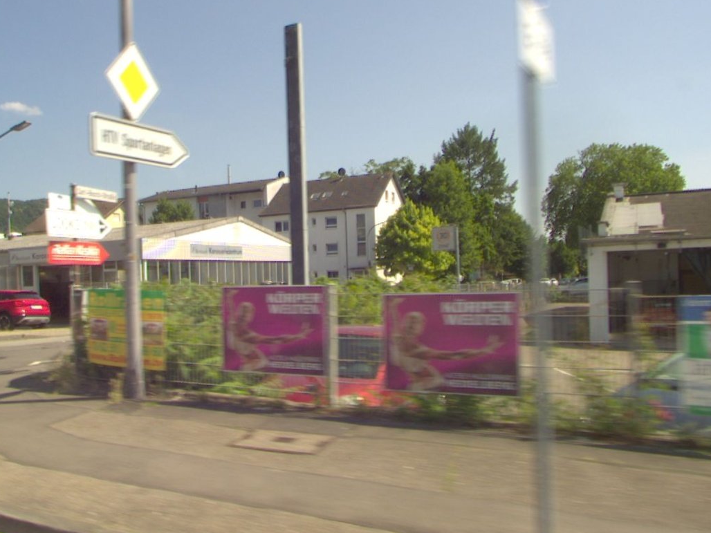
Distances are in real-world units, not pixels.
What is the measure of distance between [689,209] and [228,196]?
53.6 meters

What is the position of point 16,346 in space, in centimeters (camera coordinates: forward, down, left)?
(1574, 191, 836)

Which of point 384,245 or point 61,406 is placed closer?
point 61,406

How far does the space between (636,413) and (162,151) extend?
5163 mm

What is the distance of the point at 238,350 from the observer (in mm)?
6800

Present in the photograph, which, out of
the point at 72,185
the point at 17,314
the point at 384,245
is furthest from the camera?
the point at 384,245

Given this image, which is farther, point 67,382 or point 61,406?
point 67,382

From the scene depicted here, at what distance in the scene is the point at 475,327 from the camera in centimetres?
597

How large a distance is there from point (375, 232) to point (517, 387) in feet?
210

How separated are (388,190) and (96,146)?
67864 millimetres

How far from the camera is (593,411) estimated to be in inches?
229

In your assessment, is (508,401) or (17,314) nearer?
(508,401)

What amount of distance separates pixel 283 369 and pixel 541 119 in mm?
3847

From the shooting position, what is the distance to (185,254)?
1556 inches

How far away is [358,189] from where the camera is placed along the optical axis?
73.5 meters

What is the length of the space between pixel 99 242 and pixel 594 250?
18671 millimetres

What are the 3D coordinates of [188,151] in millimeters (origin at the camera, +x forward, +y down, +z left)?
(7703, -1288, 1935)

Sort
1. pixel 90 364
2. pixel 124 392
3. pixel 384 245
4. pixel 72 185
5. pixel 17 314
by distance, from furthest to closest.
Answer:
pixel 384 245
pixel 17 314
pixel 72 185
pixel 90 364
pixel 124 392

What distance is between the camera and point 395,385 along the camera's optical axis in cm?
620

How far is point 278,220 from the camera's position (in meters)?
74.2

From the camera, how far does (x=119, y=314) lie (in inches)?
290

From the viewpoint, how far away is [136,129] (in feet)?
22.6

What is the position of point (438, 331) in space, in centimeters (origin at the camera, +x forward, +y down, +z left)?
(606, 54, -70)
